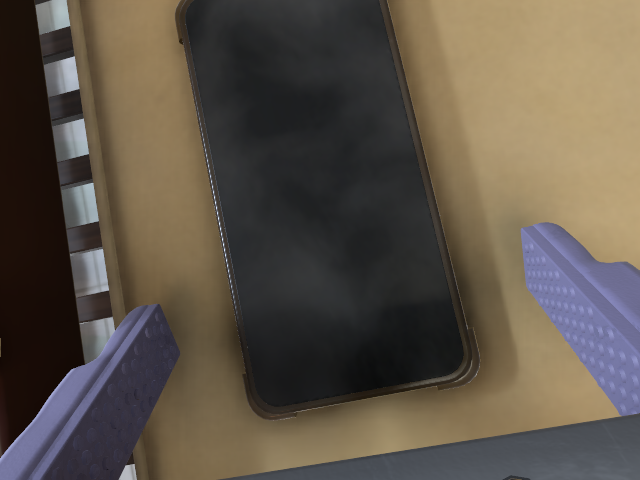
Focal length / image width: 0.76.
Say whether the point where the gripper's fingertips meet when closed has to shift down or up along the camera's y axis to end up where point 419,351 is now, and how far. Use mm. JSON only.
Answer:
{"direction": "down", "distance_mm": 20}

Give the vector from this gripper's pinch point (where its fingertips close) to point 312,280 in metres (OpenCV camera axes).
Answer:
(-0.008, -0.003, 0.017)

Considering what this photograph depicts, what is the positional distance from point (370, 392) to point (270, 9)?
14.0 cm

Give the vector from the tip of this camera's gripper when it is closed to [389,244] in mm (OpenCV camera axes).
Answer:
(18, -15, 14)

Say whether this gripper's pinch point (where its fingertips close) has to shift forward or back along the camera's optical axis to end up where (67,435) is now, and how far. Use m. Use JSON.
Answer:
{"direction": "back", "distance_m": 0.048}

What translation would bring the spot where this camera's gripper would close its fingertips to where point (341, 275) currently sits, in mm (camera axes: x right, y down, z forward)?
(2, -5, 16)

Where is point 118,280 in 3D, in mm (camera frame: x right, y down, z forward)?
(-79, 16, 193)

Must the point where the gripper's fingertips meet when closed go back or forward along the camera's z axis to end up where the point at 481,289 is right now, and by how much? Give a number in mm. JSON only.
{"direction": "forward", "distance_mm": 19}

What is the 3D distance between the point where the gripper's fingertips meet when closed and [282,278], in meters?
0.027

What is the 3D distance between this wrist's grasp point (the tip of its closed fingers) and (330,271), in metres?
0.017

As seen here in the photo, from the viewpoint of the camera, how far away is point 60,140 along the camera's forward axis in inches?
24.68

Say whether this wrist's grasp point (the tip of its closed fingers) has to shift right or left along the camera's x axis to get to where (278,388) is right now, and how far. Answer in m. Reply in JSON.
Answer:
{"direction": "left", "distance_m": 0.020}

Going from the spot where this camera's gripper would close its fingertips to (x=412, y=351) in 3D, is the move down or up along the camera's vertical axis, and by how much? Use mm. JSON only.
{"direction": "down", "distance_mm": 20}

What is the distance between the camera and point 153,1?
0.653 feet

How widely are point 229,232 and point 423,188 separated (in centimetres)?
6.9

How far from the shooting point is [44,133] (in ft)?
0.648

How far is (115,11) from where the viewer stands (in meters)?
0.202

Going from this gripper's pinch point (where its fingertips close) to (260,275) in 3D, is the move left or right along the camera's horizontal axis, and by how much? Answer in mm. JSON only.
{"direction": "left", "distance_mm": 26}

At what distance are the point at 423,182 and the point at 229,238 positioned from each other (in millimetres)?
70

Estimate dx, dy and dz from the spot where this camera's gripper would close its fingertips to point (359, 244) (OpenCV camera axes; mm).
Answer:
(8, -15, 15)
